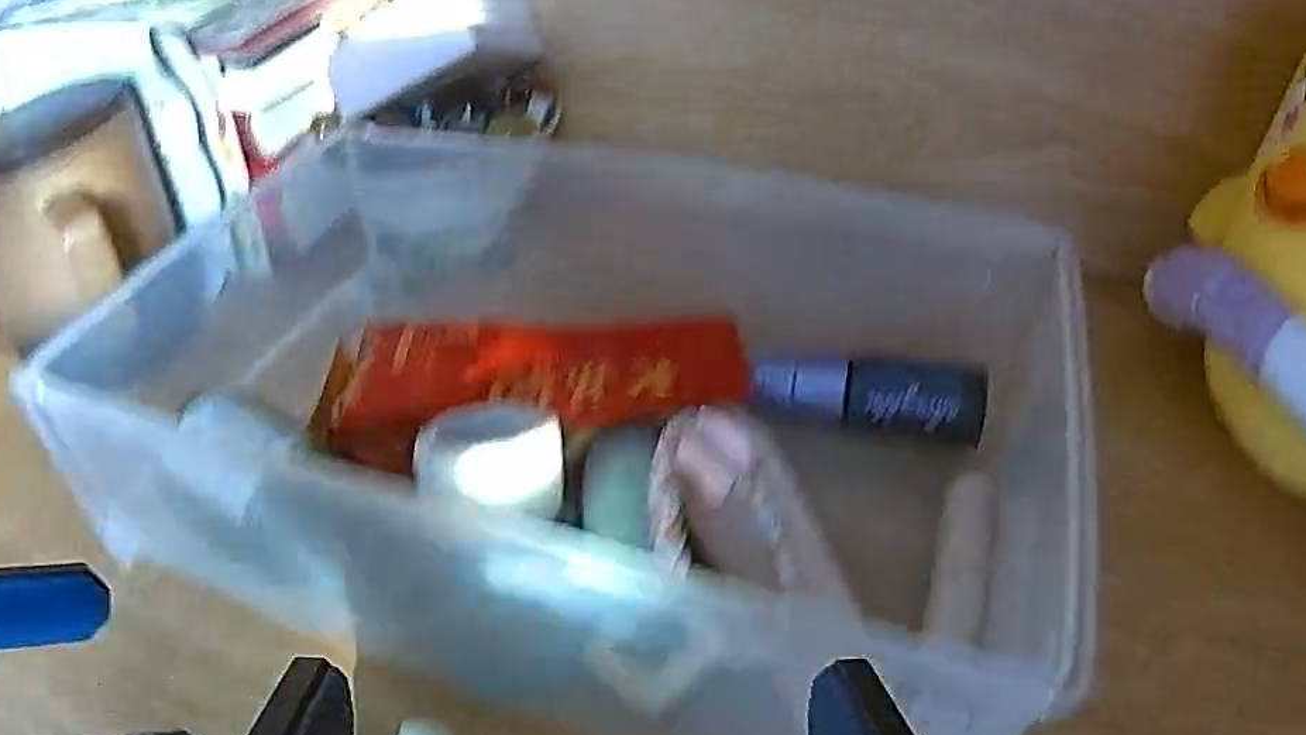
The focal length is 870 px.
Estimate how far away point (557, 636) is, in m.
0.171
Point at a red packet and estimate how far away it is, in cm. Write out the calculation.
Position in the image: (398, 374)
Opposite edges: (320, 399), (746, 391)
Size in pixels = √((746 - 320)² + (399 - 391)²) = 426 px
Actual size ≈ 12.8 cm
Distance from the camera = focal length · actual size / size in pixels = 870 · 12.8 / 426 = 26.1 cm
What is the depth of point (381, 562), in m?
0.180
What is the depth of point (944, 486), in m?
0.248
